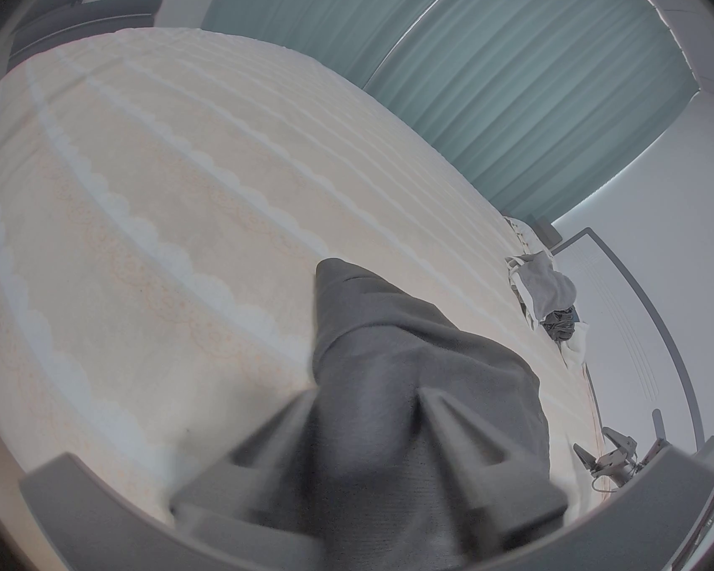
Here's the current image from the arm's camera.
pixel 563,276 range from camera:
429 millimetres
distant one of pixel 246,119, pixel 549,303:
pixel 549,303
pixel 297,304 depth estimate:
126 millimetres
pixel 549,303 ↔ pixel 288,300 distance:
549 millimetres
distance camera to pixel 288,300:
124 millimetres
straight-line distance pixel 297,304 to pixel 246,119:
221 millimetres
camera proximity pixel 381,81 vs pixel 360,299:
pixel 360,299
